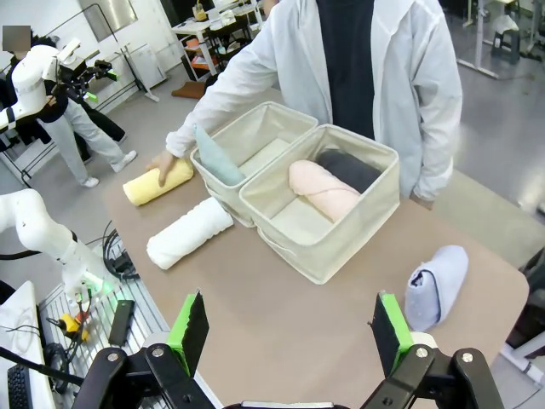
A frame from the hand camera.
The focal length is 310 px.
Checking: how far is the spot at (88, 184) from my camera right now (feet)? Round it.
about 9 ft
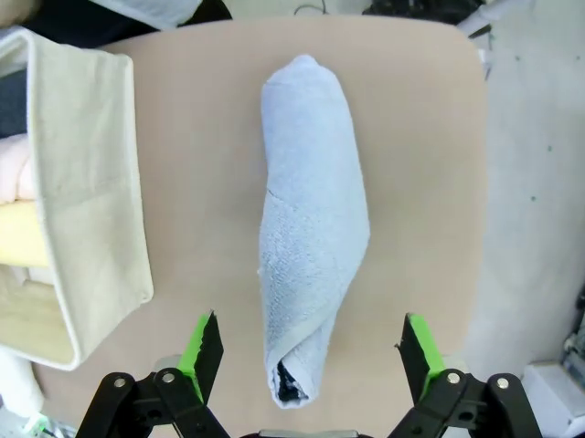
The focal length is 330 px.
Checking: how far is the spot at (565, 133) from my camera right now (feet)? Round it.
about 4 ft
